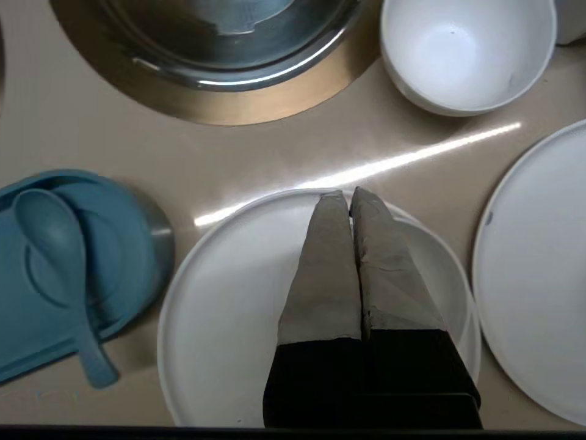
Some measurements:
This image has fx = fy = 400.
**Question:** Where along the depth axis is the spot at pixel [150, 307], counting from the camera, in inches?
**Answer:** 12.4in

**Question:** Work out how far the spot at pixel [172, 352] is from the camera's viewpoint. Report lengths in inches.
**Answer:** 11.8in

**Question:** what depth is the spot at pixel [30, 51] at
Report lengths in inches.
**Answer:** 12.8in

**Question:** 30in: is the spot at pixel [578, 142] farther than that from the camera? True or false?
**Answer:** False

**Question:** What's the z-distance of the spot at pixel [3, 63] from the camera, in inches?
**Answer:** 12.8in

**Question:** Give me the depth of the spot at pixel [480, 142]. Report lengths in inches.
**Answer:** 11.9in

